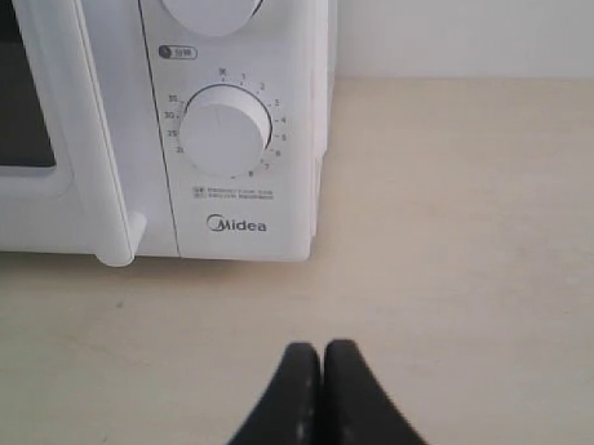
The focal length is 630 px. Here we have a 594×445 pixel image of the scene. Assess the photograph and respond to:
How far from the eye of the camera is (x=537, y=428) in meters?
0.318

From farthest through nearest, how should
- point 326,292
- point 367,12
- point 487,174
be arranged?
point 367,12 > point 487,174 > point 326,292

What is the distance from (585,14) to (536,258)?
33.6 cm

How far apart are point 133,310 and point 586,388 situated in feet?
0.861

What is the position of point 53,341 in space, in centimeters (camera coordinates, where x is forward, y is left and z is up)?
(37.3, 13.9, -6.8)

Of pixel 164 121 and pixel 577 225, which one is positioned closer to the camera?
pixel 164 121

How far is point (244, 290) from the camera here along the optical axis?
40.6cm

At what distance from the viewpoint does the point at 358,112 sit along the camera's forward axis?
62.1 centimetres

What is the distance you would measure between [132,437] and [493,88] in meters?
0.514

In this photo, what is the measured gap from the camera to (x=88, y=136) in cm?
31.3

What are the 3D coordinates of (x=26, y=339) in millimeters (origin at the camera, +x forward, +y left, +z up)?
(374, 155, -67)

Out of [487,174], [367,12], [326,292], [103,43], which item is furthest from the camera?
[367,12]

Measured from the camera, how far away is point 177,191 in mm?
375

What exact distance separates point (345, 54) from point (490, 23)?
15.2 cm

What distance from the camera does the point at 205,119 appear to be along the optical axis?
0.327m

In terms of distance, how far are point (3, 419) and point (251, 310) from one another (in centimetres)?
14.2

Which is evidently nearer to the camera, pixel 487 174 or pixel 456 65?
pixel 487 174

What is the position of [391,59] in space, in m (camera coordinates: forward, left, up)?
(0.683, -0.103, 0.176)

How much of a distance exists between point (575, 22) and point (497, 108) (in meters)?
0.125

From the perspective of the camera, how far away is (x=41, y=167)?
15.28 inches

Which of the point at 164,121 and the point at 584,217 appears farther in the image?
the point at 584,217

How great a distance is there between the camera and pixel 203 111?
32.5 centimetres

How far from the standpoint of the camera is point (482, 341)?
0.367 m
